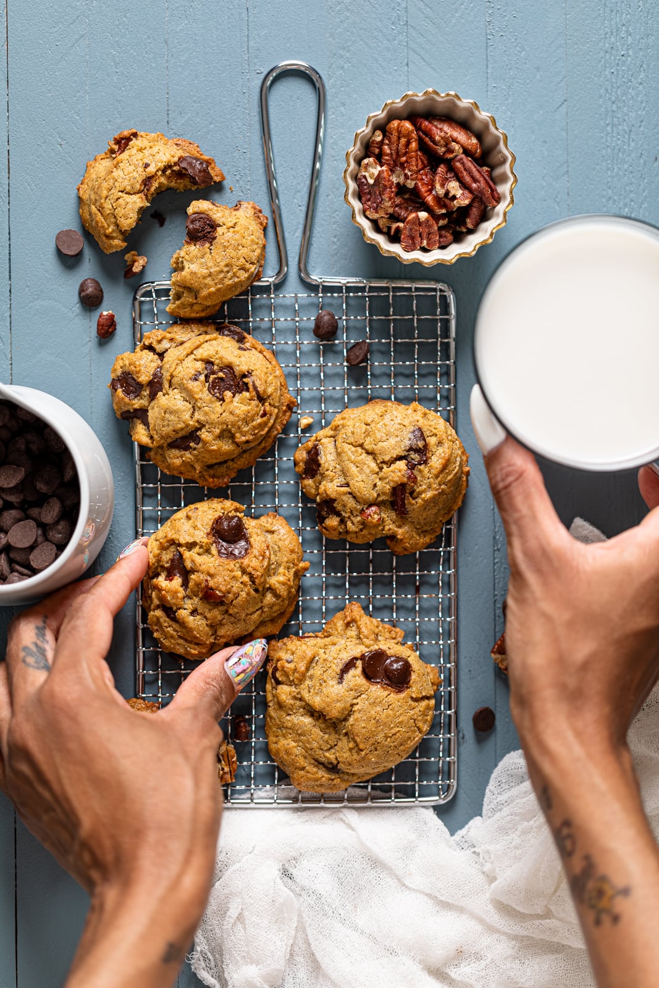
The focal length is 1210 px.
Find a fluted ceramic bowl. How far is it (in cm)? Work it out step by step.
Position in the image: (489, 158)
Edge pixels: (414, 261), (456, 93)
Size in the image = √((456 - 414)² + (261 - 93)²) = 173 px
Physical size ≈ 7.0 cm
Depth = focal length · physical size / size in the image = 1210 · 7.0 / 173 = 49.0 cm
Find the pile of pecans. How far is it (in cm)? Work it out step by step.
Position in the image: (425, 182)
Edge pixels: (369, 147), (482, 217)
Size in the image = √((482 - 369)² + (217 - 147)²) = 133 px
Physical size ≈ 5.4 cm
Depth = focal length · physical size / size in the image = 1210 · 5.4 / 133 = 49.1 cm
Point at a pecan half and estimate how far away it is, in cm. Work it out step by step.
Position in the image: (401, 152)
Edge pixels: (397, 121), (408, 188)
Size in the image = √((408 - 397)² + (188 - 121)²) = 68 px
Physical size ≈ 2.8 cm
Depth = focal length · physical size / size in the image = 1210 · 2.8 / 68 = 49.8 cm
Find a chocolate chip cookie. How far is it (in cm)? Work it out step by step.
Position in the image: (345, 703)
Edge pixels: (283, 770), (402, 633)
Size in the image = √((402 - 283)² + (770 - 633)²) = 181 px
Physical size ≈ 7.4 cm
Depth = focal length · physical size / size in the image = 1210 · 7.4 / 181 = 49.5 cm
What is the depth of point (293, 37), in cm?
51.5
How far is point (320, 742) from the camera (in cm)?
49.5
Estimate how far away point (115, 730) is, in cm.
43.1
